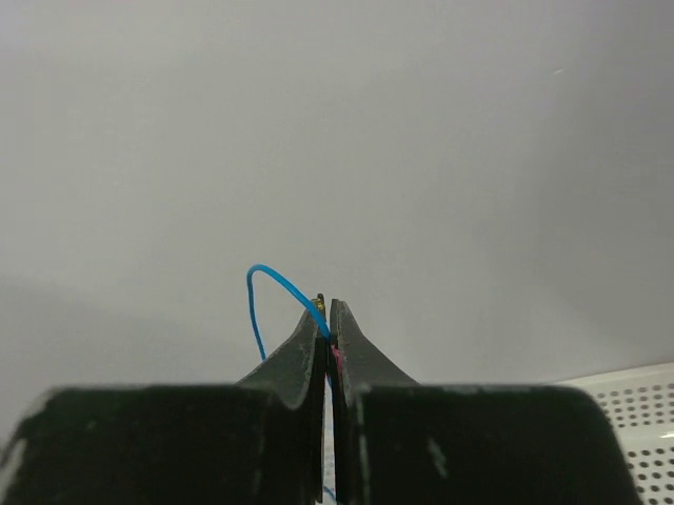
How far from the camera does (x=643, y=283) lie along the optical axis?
0.327 m

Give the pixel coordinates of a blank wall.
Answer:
(442, 158)

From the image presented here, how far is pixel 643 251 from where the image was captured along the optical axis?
30.9cm

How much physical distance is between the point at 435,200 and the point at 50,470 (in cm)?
29.3

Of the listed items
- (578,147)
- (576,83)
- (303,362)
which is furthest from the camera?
(578,147)

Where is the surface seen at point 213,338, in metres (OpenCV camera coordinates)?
(-0.126, 0.088, 0.426)

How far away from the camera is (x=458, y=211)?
305 millimetres

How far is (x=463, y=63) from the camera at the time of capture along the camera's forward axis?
0.805 feet

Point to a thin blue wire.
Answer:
(298, 295)

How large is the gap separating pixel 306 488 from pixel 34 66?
0.340m

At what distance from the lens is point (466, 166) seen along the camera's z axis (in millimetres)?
282

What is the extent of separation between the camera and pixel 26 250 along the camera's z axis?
1.232 feet

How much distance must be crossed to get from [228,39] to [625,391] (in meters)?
0.457

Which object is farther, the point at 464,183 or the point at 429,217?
the point at 429,217

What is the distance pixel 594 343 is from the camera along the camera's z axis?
0.376m

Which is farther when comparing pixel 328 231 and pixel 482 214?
pixel 328 231

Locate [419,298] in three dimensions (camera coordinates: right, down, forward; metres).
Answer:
(0.074, 0.039, 0.362)

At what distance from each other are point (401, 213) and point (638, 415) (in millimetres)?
326

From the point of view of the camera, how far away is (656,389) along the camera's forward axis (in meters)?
0.383
